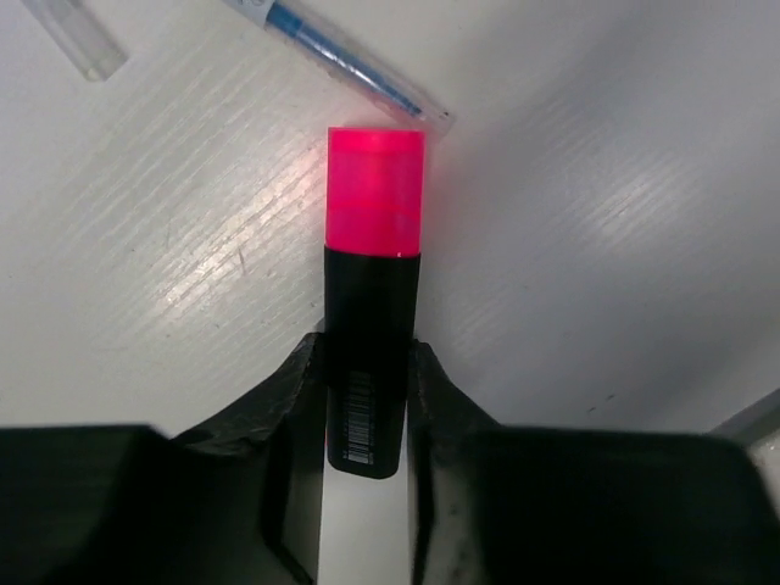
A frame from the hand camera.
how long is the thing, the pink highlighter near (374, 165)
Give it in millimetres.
100 millimeters.
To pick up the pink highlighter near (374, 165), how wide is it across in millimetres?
25 millimeters.
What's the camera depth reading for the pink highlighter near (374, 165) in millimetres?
117 millimeters.
